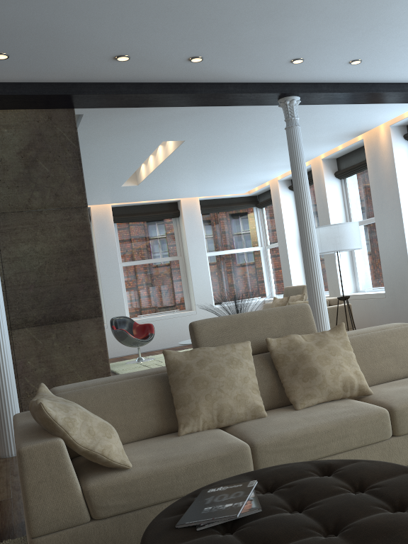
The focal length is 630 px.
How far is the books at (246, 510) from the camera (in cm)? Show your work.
Opposite edges: (196, 528), (259, 502)
Real span ≈ 23.9 cm
Span in pixels = √((259 - 196)² + (528 - 502)²) = 68 px
Depth = focal length · real span / span in pixels = 630 · 23.9 / 68 = 221.4 cm
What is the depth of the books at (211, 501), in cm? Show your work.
Opposite edges: (176, 526), (256, 480)
Real span ≈ 32.6 cm
Span in pixels = √((256 - 176)² + (526 - 480)²) = 92 px
Depth = focal length · real span / span in pixels = 630 · 32.6 / 92 = 223.2 cm
